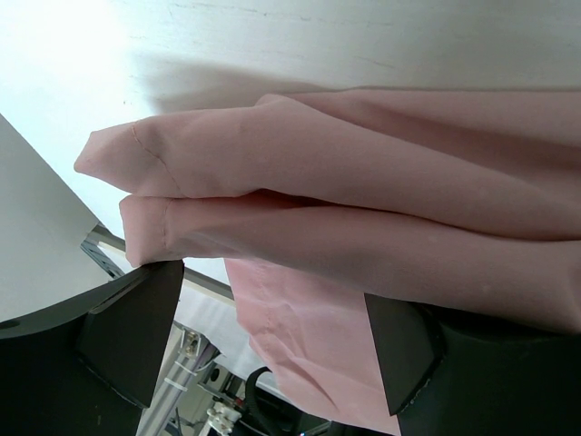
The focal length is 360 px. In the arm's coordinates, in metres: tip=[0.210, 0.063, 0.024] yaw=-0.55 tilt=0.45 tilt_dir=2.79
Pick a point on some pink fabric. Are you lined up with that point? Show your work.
Pink fabric: pixel (428, 197)
Where the gripper would land: (290, 226)
Gap right in the picture ≈ 0.044 m
Gap up in the picture ≈ 0.068 m
Picture right, in the arm's axes = (cos(yaw), sin(yaw)) = (cos(-0.55), sin(-0.55)) = (0.853, -0.523)
Picture up, in the arm's axes = (-sin(yaw), cos(yaw)) = (0.523, 0.853)
Move = gap right · picture right + gap up · picture up = 0.044 · (0.853, -0.523) + 0.068 · (0.523, 0.853) = (0.073, 0.035) m
Goal = tip + move = (0.210, 0.063) + (0.073, 0.035) = (0.283, 0.098) m
Length of the move = √(0.073² + 0.035²) = 0.081 m
Lined up (within 0.02 m)? 0.081 ≥ 0.02, so no
